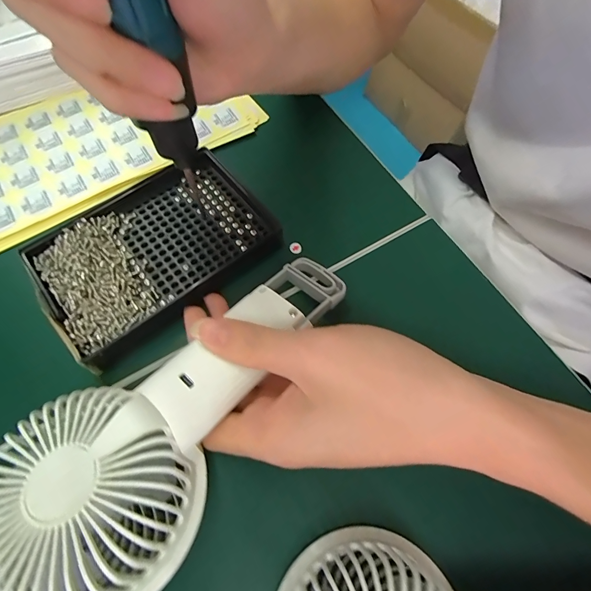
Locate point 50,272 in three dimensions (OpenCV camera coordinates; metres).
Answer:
(-0.150, -0.014, 0.216)

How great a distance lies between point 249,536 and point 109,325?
0.137 meters

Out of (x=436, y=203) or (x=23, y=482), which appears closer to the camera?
(x=23, y=482)

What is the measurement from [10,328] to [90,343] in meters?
0.122

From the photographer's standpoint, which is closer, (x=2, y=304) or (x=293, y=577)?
(x=293, y=577)

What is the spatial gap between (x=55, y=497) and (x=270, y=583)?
11.0 centimetres

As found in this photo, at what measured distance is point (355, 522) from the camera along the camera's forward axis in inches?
7.39

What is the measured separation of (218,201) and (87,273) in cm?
9.5

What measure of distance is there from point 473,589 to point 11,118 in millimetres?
438

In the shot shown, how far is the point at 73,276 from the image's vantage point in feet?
0.695

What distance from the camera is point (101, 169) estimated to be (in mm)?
264

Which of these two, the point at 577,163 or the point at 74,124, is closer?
the point at 577,163

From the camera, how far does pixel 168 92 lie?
0.131 m

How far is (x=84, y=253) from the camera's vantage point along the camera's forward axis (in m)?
0.218

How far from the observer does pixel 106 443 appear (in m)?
0.146

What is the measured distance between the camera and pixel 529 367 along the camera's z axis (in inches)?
8.27

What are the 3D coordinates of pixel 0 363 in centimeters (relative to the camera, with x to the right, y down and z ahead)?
(-22.2, 5.0, 26.8)

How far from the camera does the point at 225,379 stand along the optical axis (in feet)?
0.563

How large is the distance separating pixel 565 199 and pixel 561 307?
0.112 metres

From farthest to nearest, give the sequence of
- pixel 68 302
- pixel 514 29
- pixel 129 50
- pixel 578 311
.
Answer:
pixel 578 311 > pixel 514 29 > pixel 68 302 > pixel 129 50

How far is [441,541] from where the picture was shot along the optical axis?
190mm

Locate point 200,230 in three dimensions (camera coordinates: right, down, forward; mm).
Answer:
(-63, -44, 235)

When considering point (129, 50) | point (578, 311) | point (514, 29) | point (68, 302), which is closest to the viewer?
point (129, 50)
